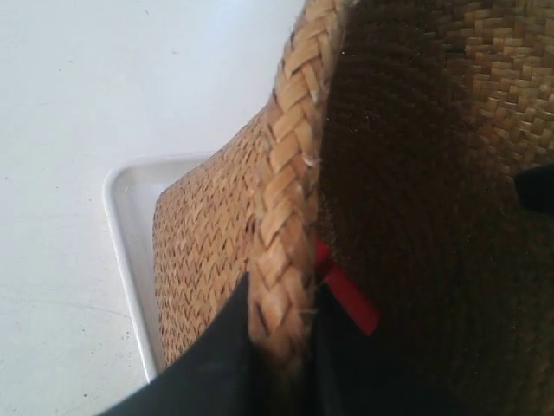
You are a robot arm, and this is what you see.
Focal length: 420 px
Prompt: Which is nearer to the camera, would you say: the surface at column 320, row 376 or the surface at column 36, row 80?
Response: the surface at column 320, row 376

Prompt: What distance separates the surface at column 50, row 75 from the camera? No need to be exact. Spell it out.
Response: three hundred seventy-one millimetres

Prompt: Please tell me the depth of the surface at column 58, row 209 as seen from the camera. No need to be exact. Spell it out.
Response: three hundred twenty-two millimetres

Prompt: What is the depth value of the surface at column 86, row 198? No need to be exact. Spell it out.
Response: three hundred thirty-four millimetres

